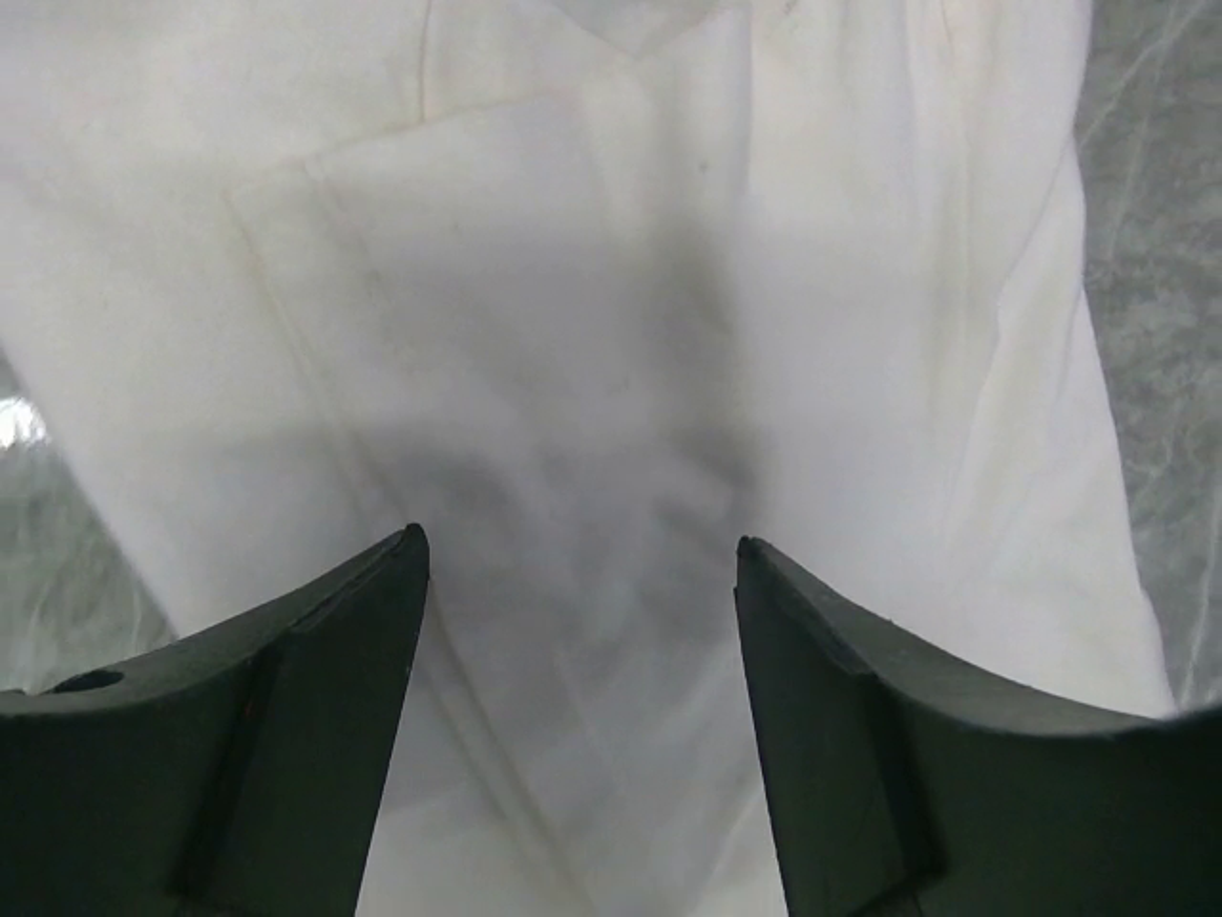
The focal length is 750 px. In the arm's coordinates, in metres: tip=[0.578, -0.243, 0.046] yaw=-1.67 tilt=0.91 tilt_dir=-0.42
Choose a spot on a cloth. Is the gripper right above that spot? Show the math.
Cloth: at (600, 291)
Spot straight below the gripper: (544, 536)
Error right in the picture ≈ 0.010 m
Error up in the picture ≈ 0.056 m
Picture right, in the arm's axes = (cos(yaw), sin(yaw)) = (cos(-1.67), sin(-1.67)) = (-0.099, -0.995)
Picture up, in the arm's axes = (-sin(yaw), cos(yaw)) = (0.995, -0.099)
Move = error right × picture right + error up × picture up = 0.010 × (-0.099, -0.995) + 0.056 × (0.995, -0.099) = (0.055, -0.015) m
Target = tip + move = (0.578, -0.243) + (0.055, -0.015) = (0.633, -0.258) m
Distance to move = √(0.055² + (-0.015)²) = 0.057 m
Lined up (within 0.02 m)? 0.057 ≥ 0.02, so no
